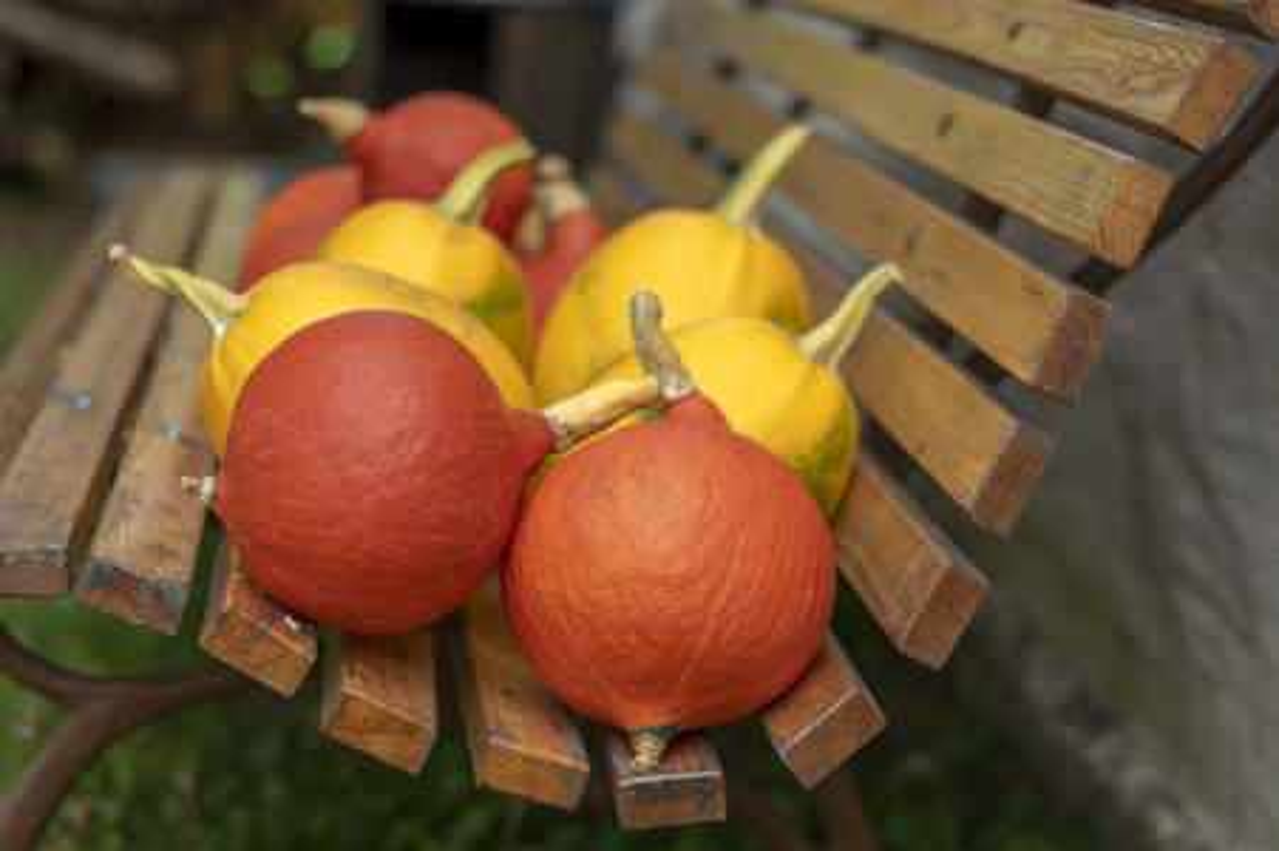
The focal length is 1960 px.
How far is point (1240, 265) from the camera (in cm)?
140.7
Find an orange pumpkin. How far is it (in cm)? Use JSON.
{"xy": [384, 469], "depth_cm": 99.5}
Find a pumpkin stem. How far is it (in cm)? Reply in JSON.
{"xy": [185, 287], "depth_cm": 112.6}
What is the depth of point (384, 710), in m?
1.02
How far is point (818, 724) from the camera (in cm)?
104.1
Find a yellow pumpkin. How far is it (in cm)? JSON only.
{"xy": [299, 310], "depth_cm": 111.3}
